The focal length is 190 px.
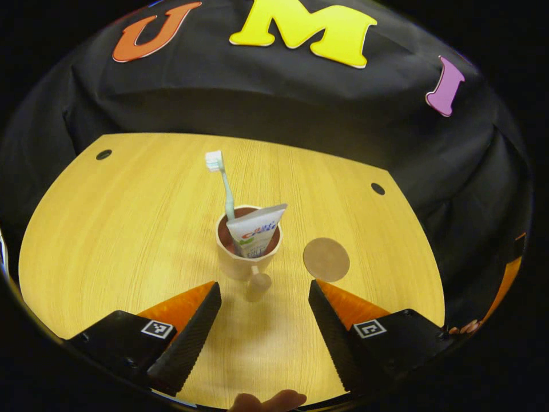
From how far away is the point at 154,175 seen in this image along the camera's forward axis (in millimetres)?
317

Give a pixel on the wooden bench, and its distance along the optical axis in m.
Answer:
(122,240), 0.211 m

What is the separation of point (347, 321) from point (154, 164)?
44.4 cm

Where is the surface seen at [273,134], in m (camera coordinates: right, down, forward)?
(-0.002, -0.213, 0.444)

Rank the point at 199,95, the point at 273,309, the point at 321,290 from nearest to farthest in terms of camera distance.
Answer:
1. the point at 321,290
2. the point at 273,309
3. the point at 199,95

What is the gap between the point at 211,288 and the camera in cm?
12.4

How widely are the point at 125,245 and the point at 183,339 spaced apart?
0.241 meters

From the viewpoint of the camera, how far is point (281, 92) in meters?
0.345

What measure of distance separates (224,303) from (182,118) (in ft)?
1.569

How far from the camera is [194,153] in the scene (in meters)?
0.389

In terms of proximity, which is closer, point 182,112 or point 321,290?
point 321,290

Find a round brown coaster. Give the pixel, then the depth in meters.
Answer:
[326,259], 0.276 meters

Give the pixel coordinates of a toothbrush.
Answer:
(229, 205)

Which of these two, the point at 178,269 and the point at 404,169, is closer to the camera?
the point at 178,269

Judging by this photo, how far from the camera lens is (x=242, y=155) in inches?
16.40

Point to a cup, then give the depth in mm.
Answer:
(235,265), 173 mm

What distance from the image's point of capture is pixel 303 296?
0.748 ft

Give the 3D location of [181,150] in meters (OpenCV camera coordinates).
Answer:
(-0.226, -0.157, 0.388)

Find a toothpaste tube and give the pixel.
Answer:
(256, 229)

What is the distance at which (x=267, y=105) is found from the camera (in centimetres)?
37.2

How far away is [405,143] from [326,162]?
0.992ft

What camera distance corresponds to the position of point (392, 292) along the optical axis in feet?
0.824
